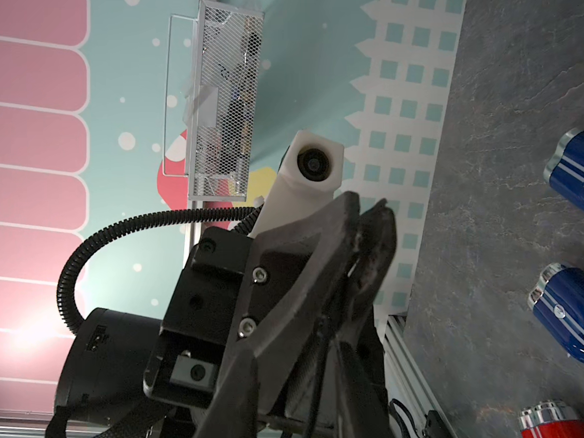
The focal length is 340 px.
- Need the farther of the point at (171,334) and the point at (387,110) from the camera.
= point at (387,110)
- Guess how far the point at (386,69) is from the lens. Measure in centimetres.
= 60.4
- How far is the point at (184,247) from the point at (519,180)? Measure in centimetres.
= 55.2
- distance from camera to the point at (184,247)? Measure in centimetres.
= 66.0
